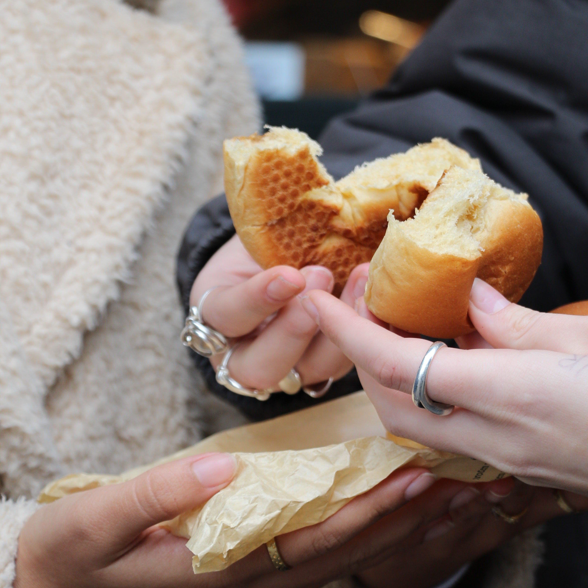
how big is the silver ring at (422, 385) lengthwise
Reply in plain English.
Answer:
The longest visible dimension of the silver ring at (422, 385) is 2.1 cm.
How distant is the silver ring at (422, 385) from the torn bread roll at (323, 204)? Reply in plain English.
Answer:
Measured in 3D, the distance from the torn bread roll at (323, 204) to the silver ring at (422, 385) is 9.1 cm.
